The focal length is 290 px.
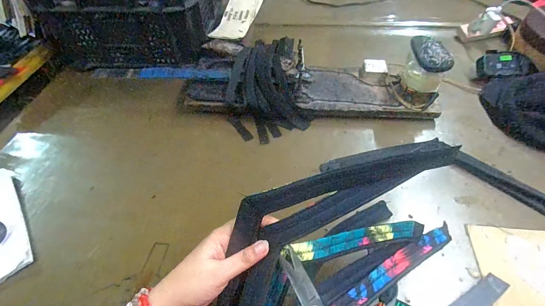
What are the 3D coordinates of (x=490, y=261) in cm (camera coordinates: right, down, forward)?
(30.1, 15.0, 40.4)

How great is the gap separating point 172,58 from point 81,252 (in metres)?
0.448

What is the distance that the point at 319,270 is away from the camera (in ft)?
1.162

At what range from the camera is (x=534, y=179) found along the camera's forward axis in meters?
0.494

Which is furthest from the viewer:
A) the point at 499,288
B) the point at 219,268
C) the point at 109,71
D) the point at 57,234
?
the point at 109,71

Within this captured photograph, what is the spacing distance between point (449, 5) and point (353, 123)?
0.640 metres

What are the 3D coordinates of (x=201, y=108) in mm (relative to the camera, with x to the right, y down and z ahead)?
(-141, -89, 581)

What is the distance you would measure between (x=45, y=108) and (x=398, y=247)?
738 millimetres

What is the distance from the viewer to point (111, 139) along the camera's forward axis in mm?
561

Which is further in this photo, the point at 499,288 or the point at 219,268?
the point at 499,288

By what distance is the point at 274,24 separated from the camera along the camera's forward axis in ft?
2.831

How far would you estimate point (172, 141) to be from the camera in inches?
21.60

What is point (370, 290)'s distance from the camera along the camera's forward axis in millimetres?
354

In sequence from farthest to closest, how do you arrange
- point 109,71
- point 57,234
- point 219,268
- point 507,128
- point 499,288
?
point 109,71 → point 507,128 → point 57,234 → point 499,288 → point 219,268

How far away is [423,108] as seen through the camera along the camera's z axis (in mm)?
561

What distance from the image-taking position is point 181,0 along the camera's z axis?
59.4cm

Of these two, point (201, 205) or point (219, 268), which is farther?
point (201, 205)

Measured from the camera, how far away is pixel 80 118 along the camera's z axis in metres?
0.615

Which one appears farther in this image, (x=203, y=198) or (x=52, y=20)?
(x=52, y=20)

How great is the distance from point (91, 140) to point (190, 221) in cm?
27.7

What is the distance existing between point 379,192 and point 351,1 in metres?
0.836

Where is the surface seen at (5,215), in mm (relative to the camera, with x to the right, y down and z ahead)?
(-423, 98, 464)

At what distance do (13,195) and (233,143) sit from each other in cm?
37.3
